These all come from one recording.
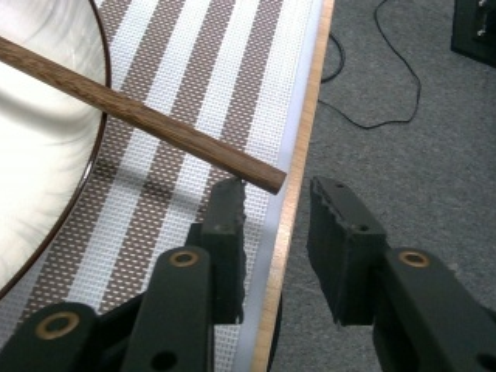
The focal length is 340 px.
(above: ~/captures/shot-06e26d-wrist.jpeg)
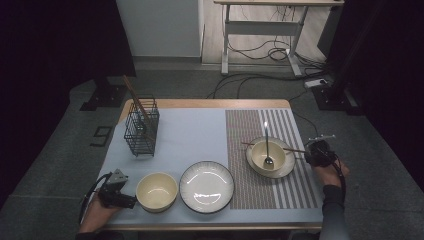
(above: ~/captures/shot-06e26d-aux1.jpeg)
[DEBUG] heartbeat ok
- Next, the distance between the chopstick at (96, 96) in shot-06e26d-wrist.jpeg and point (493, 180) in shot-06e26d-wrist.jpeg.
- approximately 1136 millimetres
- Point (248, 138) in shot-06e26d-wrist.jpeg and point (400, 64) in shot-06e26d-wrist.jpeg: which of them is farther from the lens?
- point (400, 64) in shot-06e26d-wrist.jpeg
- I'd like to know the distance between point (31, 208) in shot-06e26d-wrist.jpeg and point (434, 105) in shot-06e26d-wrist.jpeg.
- approximately 1115 millimetres
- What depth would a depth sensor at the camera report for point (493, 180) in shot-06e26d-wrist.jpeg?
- approximately 951 millimetres
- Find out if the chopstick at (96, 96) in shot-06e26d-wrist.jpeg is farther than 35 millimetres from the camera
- yes
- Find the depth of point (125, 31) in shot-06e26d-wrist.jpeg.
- approximately 149 millimetres
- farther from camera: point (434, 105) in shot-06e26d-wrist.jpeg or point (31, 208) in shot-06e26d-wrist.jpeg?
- point (434, 105) in shot-06e26d-wrist.jpeg
